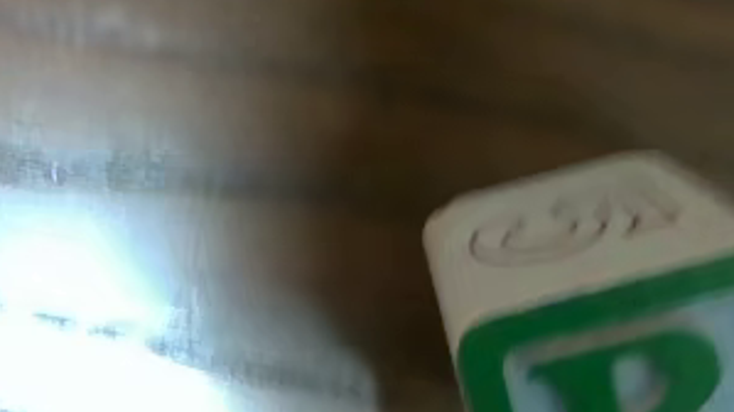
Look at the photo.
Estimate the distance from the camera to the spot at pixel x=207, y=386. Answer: 102 mm
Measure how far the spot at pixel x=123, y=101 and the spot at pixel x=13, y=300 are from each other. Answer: 29 mm
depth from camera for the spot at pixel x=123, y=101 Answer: 91 mm
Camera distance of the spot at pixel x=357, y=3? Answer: 88 mm
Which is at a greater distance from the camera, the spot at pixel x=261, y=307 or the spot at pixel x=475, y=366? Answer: the spot at pixel x=261, y=307
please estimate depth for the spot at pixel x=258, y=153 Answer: 93 mm
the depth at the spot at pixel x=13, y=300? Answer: 98 mm
